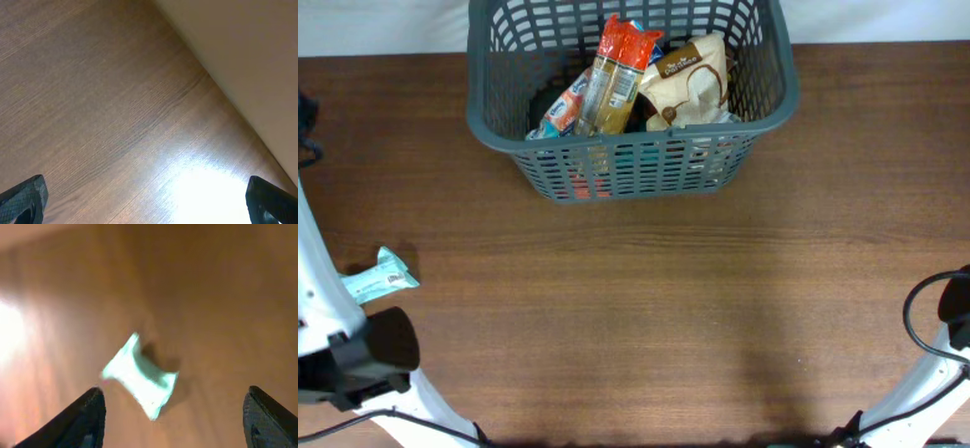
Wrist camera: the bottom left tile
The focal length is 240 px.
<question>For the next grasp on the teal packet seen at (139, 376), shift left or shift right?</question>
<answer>left</answer>
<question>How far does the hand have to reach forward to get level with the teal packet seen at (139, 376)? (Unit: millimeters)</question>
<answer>234</answer>
